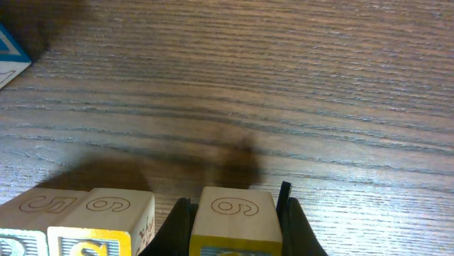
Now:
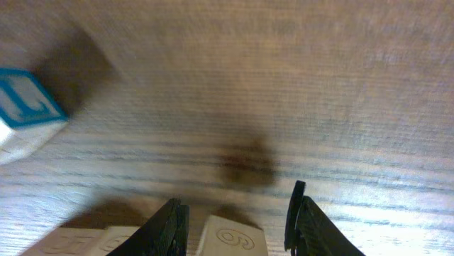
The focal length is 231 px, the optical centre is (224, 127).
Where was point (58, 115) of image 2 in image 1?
[18, 54]
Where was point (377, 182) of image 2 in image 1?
[364, 140]
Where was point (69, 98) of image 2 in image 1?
[32, 36]
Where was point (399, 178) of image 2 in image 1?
[386, 136]
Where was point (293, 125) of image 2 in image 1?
[283, 76]
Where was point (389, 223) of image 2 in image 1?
[374, 182]
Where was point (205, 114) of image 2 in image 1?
[189, 61]
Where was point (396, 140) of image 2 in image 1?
[387, 96]
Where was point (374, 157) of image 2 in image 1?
[364, 113]
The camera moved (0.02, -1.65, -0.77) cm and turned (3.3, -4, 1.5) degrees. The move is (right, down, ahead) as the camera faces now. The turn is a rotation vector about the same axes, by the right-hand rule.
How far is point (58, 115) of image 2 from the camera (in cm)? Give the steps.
Same point in image 1: (18, 54)
Lens distortion: small
Without the rotation = (18, 54) rotated by (-3.3, 4, -1.5) degrees = (47, 77)
Parallax in y = 77 − 115 = -38 px
Pixels from centre = 77 − 127 = -50 px
Depth = (focal length × move down − pixels from centre × move ahead) ÷ parallax = (231 × (-1.65) − (-50) × (-0.77)) ÷ (-38) = (-381.15 − 38.5) ÷ (-38) = -419.65 ÷ (-38) = 11.0 cm
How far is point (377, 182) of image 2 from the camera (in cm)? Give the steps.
Same point in image 1: (364, 140)
Lens distortion: small
Without the rotation = (364, 140) rotated by (-3.3, 4, -1.5) degrees = (388, 150)
Parallax in y = 150 − 182 = -32 px
Pixels from centre = 150 − 127 = 23 px
Depth = (focal length × move down − pixels from centre × move ahead) ÷ parallax = (231 × (-1.65) − 23 × (-0.77)) ÷ (-32) = (-381.15 − (-17.71)) ÷ (-32) = -363.44 ÷ (-32) = 11.4 cm
